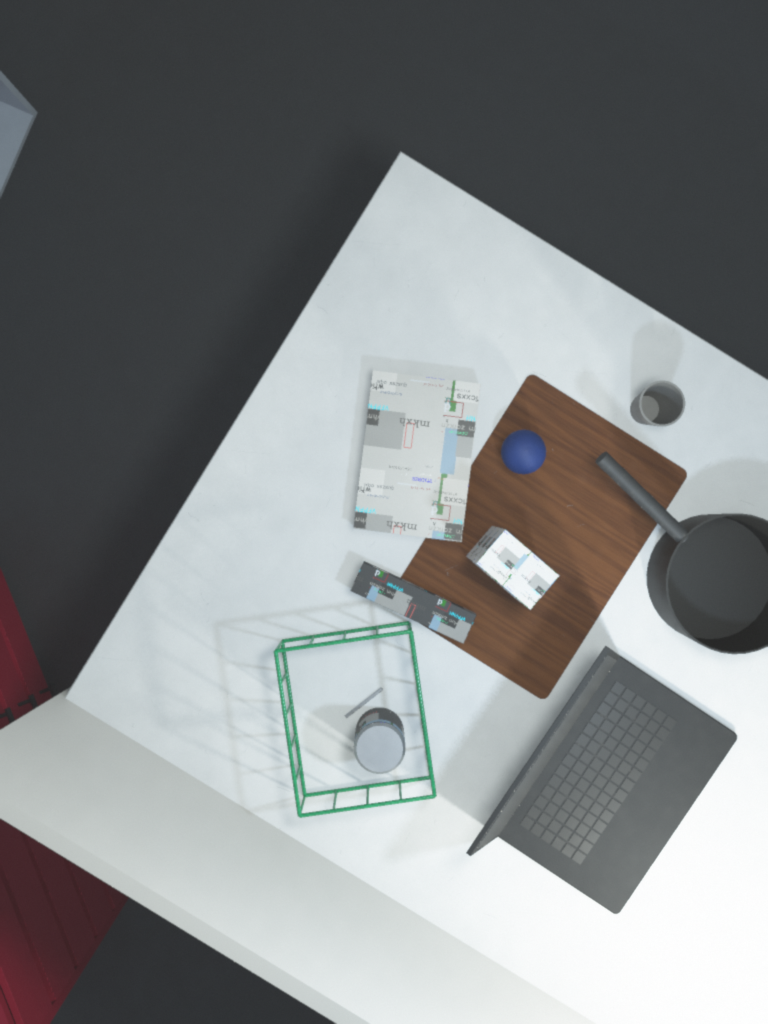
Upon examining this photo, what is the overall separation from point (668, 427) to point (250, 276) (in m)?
1.059

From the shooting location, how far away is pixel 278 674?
4.653 feet

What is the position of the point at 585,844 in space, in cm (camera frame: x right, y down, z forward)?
(30.7, 50.6, 151.5)

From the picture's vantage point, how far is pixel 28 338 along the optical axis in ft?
7.167

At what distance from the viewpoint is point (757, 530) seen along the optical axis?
148.8cm

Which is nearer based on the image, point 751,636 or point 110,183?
point 751,636

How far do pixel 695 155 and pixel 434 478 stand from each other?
3.860ft

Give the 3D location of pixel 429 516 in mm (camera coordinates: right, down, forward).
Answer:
(68, 7, 1492)

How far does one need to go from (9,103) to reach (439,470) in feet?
4.520

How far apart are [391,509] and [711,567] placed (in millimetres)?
497

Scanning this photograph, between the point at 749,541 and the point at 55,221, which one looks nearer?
the point at 749,541

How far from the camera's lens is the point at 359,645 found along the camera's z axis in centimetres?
152.2

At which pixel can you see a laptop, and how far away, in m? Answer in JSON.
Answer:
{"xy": [610, 781], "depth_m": 1.514}

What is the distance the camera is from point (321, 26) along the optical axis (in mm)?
2177

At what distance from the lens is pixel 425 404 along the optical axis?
1.489 meters

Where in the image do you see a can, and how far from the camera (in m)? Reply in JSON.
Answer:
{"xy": [379, 740], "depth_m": 1.414}

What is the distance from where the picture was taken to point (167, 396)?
2.188 m

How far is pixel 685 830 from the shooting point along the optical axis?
5.013 ft

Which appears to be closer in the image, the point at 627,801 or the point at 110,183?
the point at 627,801
